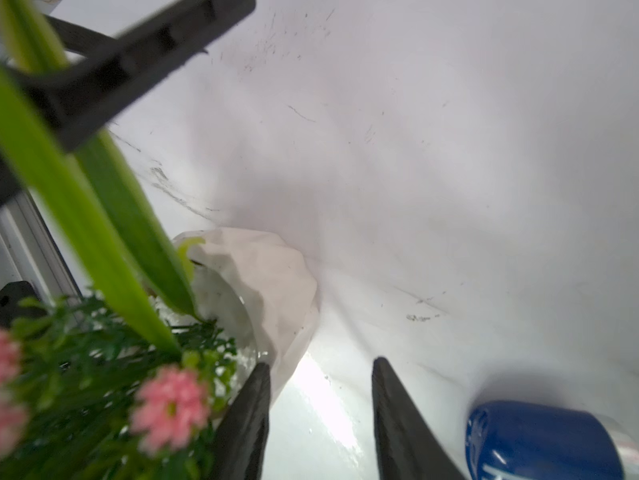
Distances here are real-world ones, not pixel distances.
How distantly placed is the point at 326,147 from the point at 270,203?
0.163ft

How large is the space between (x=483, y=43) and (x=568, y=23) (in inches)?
1.71

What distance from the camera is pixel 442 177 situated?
158 millimetres

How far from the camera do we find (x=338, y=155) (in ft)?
0.552

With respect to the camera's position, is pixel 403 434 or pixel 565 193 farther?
pixel 565 193

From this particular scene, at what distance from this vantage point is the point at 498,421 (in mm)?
135

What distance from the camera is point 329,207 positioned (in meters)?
0.170

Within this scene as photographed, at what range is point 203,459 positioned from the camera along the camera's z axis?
6.2 centimetres

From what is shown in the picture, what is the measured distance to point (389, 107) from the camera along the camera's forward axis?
6.39 inches

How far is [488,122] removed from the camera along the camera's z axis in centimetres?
15.3

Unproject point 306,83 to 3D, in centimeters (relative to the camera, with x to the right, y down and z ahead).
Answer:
(-0.9, -9.5, 17.1)

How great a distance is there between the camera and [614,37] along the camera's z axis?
14.1 centimetres

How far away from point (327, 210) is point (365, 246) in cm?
3.2

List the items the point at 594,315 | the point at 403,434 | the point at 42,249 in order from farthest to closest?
the point at 42,249
the point at 594,315
the point at 403,434

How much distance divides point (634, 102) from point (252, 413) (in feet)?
0.741

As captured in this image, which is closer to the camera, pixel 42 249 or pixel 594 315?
pixel 594 315

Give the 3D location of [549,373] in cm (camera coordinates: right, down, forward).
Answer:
(12.5, 6.7, 14.9)
